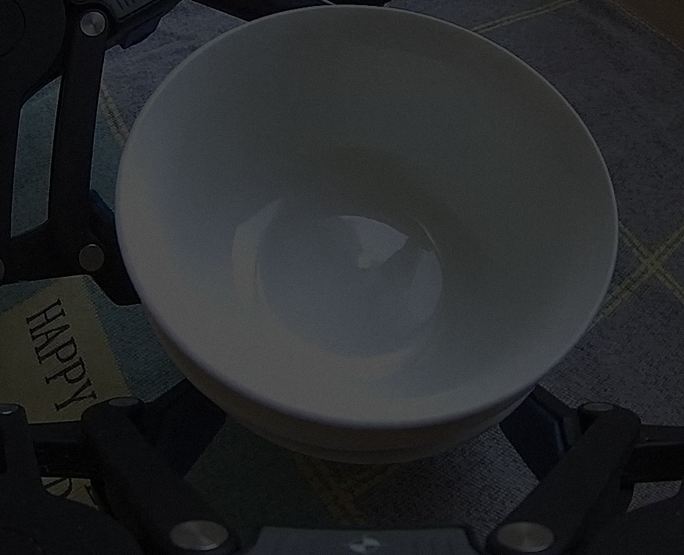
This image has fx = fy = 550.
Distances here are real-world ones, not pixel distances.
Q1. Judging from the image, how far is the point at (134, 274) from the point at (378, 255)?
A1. approx. 6.5cm

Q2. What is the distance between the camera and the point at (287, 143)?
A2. approx. 13.7cm

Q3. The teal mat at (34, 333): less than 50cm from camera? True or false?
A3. true

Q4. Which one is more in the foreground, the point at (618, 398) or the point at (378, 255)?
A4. the point at (378, 255)

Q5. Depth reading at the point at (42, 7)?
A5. approx. 11.8cm

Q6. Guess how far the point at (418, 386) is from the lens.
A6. approx. 12.1cm

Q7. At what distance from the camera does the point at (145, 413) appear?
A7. approx. 10.7cm

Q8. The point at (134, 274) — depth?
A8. approx. 9.4cm

